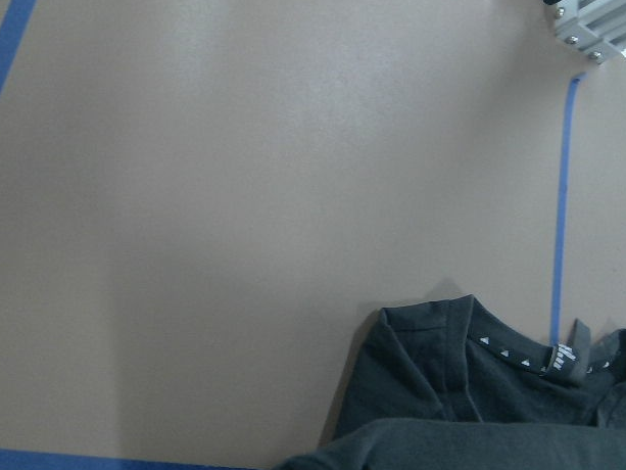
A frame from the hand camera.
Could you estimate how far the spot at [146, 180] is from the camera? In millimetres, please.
The spot at [146, 180] sits about 250mm away.
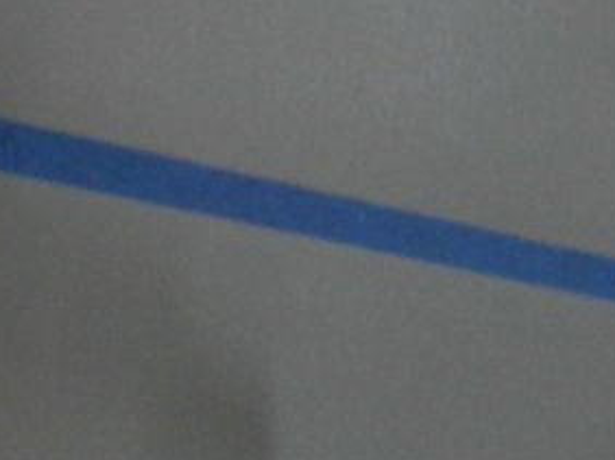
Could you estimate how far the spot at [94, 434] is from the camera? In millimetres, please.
The spot at [94, 434] sits about 185mm away.
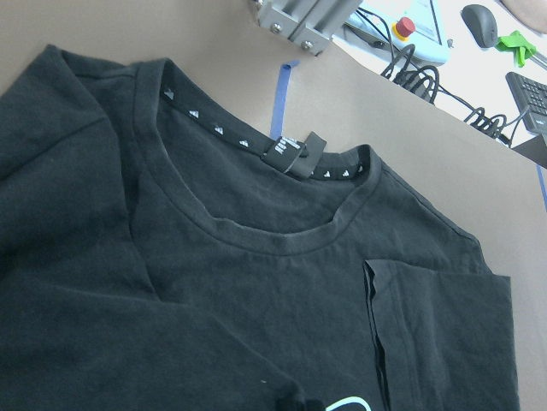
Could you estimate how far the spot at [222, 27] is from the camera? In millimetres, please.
The spot at [222, 27] sits about 327mm away.
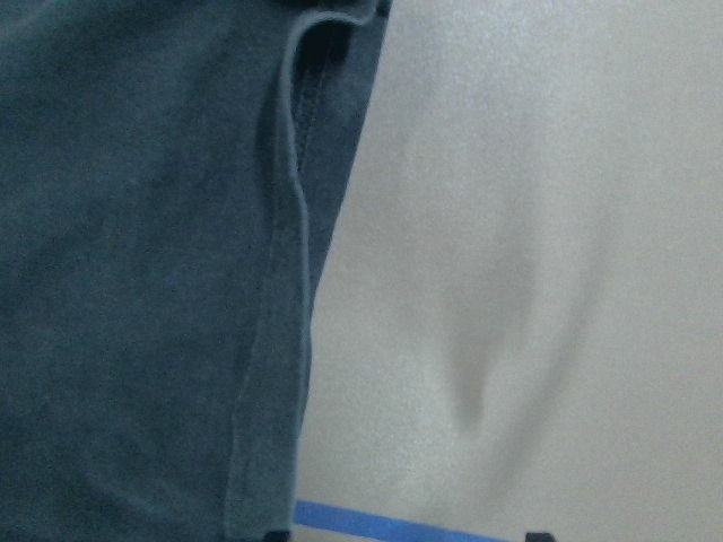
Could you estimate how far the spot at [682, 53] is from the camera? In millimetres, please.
The spot at [682, 53] sits about 175mm away.
